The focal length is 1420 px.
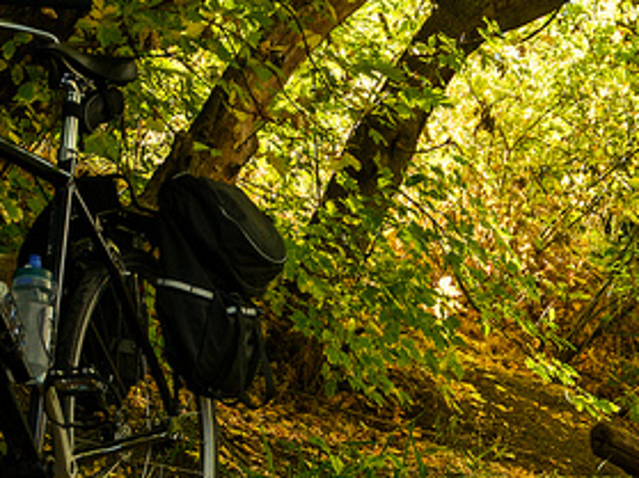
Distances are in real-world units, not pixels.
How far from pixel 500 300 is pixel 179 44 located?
2459 mm

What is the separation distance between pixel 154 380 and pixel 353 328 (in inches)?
72.0

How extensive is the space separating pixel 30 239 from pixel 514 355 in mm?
5888

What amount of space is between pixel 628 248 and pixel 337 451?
13.0 feet

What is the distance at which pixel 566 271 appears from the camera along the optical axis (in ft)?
31.1

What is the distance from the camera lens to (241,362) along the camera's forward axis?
3659 millimetres

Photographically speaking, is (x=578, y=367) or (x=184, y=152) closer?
(x=184, y=152)

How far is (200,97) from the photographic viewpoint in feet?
18.0

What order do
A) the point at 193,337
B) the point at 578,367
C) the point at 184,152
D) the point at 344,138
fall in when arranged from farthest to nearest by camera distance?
the point at 578,367 → the point at 344,138 → the point at 184,152 → the point at 193,337

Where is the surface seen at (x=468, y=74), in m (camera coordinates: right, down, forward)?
(0.97, -1.07, 9.25)

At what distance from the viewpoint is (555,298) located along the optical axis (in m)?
9.36

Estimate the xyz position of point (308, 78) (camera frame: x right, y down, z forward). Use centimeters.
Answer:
(-5, -68, 604)

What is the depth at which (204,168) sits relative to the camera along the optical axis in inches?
221

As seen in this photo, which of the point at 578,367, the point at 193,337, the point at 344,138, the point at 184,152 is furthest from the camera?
the point at 578,367

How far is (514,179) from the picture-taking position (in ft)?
31.3

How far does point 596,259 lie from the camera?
895 cm

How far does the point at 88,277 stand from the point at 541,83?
646 cm

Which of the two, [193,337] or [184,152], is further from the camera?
[184,152]

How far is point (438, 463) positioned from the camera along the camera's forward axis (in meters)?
6.26

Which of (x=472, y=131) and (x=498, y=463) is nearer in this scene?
(x=498, y=463)

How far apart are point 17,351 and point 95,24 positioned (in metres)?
1.07

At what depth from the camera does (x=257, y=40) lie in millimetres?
4610

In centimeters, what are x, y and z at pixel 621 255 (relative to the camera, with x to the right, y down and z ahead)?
(190, 10, 893)
